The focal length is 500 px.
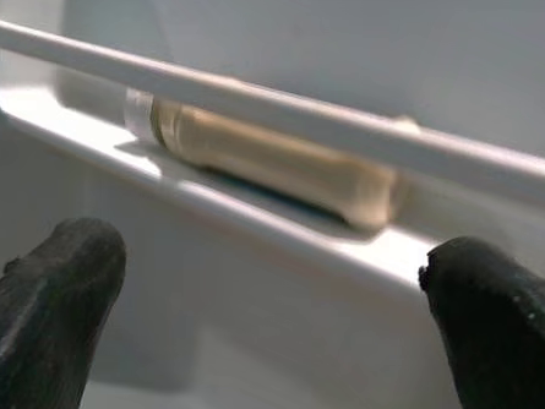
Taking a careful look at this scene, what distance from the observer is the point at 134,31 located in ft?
0.909

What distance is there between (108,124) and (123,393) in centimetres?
20.2

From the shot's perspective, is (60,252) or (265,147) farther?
(265,147)

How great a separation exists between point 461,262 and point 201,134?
132mm

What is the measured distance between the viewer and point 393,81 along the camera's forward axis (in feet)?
0.684

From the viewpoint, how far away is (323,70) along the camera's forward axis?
225 millimetres

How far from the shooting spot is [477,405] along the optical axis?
0.082 m

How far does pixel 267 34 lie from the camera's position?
0.781 feet

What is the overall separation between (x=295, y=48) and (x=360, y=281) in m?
0.122

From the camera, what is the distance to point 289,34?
0.231m

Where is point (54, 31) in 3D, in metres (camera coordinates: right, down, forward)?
(-0.132, -0.105, 0.289)

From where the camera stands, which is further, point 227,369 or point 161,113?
point 227,369

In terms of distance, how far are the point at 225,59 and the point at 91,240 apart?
184 mm

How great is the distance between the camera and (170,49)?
26.8 cm

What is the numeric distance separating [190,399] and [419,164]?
246 millimetres

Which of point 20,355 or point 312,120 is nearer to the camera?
point 20,355

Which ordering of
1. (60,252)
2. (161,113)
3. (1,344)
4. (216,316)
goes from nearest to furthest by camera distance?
(1,344) → (60,252) → (161,113) → (216,316)

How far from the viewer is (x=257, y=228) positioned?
0.179 meters

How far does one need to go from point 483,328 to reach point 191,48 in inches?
8.75

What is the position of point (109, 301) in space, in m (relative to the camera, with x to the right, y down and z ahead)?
(-0.031, 0.019, 0.090)

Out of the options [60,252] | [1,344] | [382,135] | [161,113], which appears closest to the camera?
[1,344]

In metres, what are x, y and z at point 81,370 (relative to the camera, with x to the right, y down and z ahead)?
(-0.031, 0.027, 0.076)

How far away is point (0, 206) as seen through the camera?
0.982 feet
